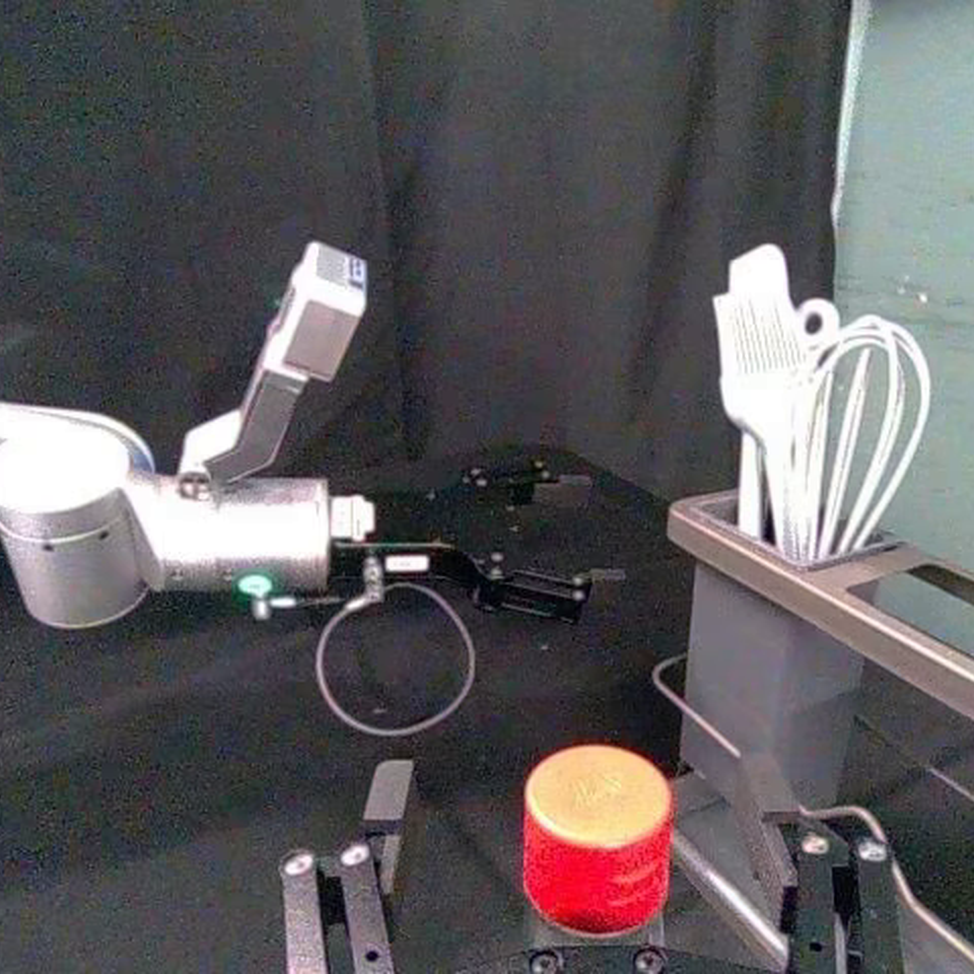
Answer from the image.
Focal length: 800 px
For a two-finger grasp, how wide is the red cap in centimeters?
2.7 cm.
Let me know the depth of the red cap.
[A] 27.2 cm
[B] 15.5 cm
B
